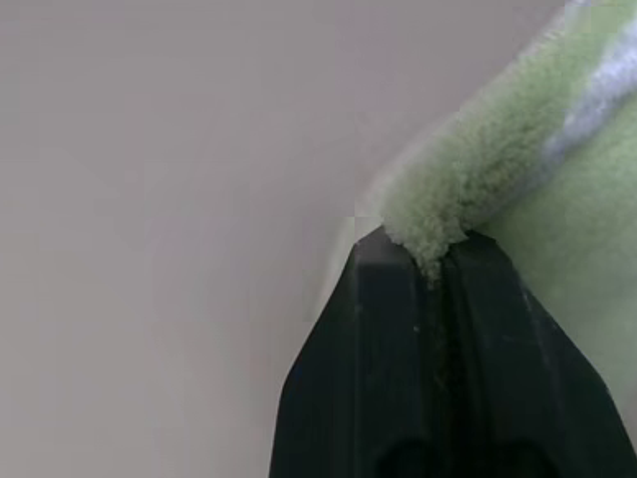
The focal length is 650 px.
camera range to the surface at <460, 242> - 78mm
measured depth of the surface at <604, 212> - 93mm
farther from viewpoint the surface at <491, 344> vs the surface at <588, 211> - the surface at <588, 211>
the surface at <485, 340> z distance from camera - 66mm
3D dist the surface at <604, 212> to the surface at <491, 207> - 23mm
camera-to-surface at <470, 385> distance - 64mm
